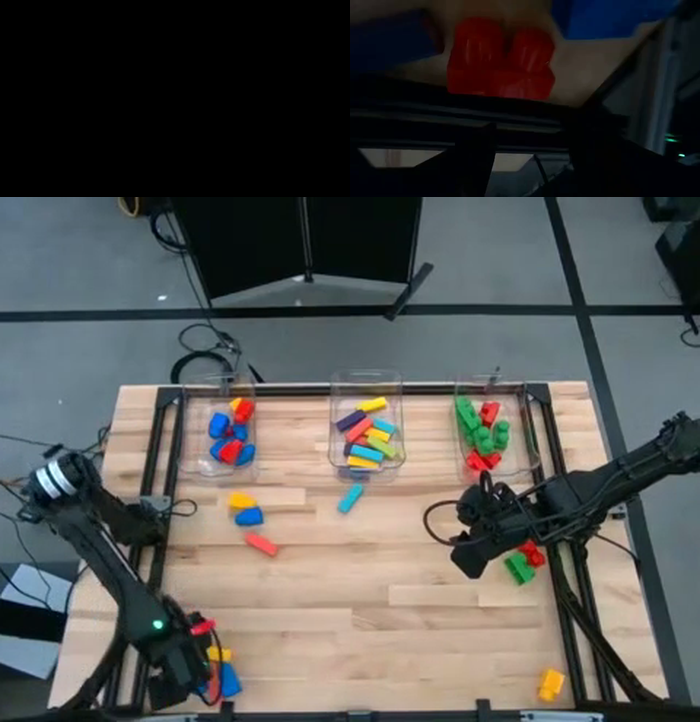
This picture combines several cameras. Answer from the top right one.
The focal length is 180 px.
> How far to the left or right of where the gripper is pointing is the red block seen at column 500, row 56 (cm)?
Left 2.5 centimeters
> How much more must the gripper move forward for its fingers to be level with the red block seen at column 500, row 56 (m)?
0.010 meters
